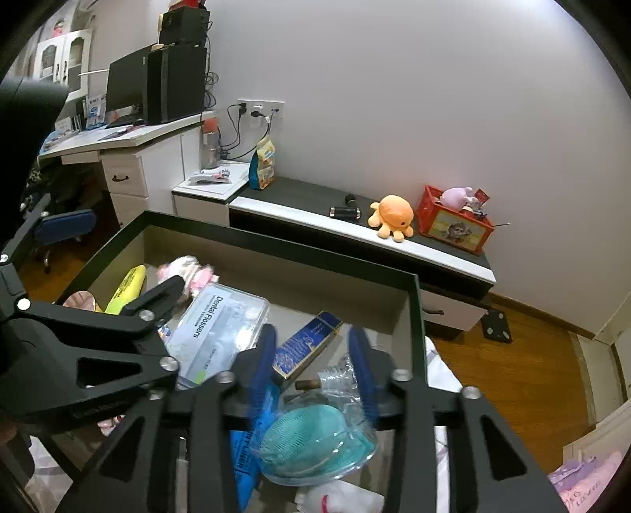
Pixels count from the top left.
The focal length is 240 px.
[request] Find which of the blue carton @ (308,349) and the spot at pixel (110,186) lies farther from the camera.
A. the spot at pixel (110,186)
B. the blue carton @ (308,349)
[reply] A
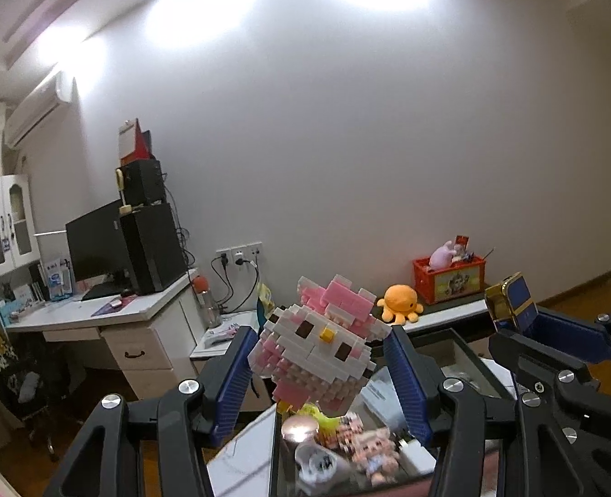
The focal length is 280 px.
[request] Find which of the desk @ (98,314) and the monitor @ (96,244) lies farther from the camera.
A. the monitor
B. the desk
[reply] A
